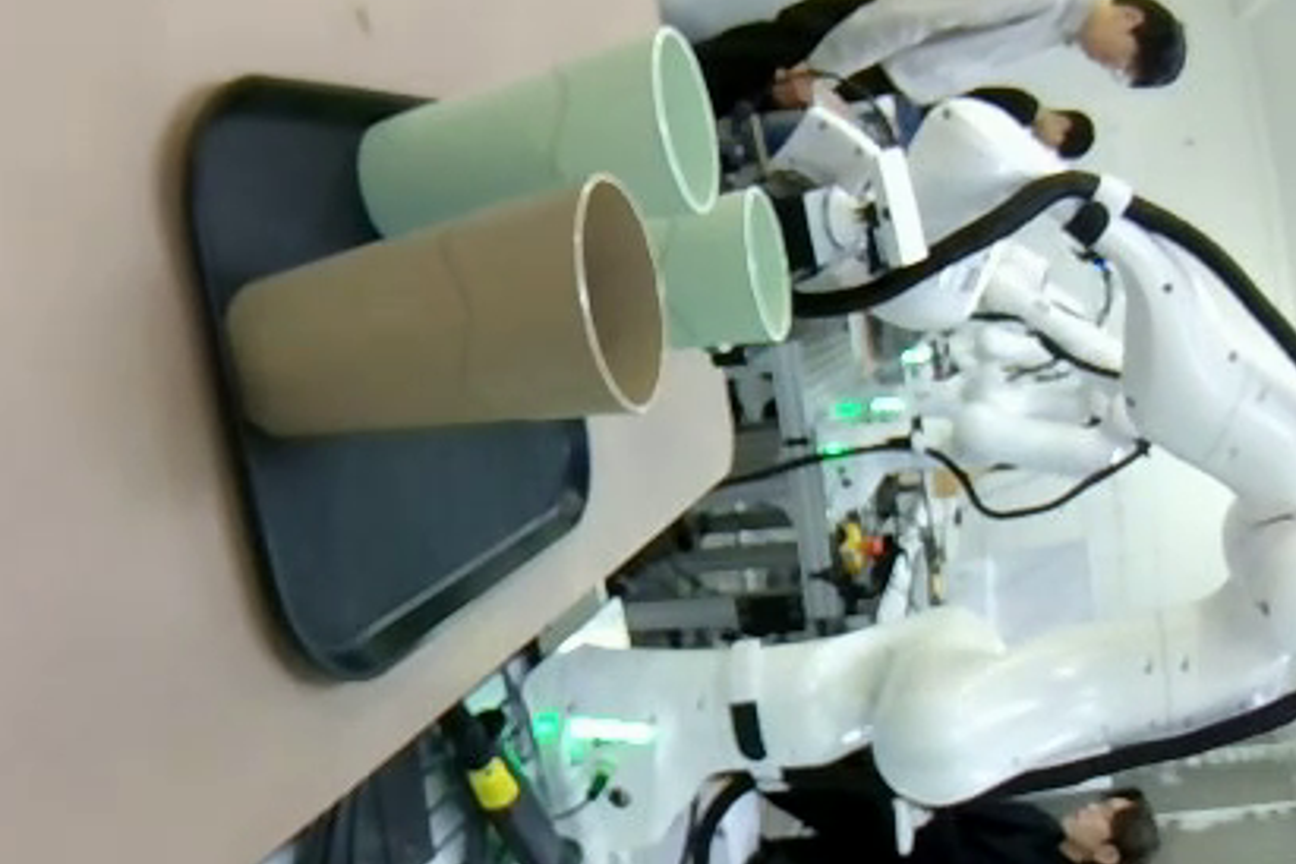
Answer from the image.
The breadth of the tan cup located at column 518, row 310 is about 7.0 cm.
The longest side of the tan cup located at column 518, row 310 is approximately 16.4 cm.
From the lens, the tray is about 52.8 cm away.
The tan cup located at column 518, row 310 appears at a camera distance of 37.4 cm.
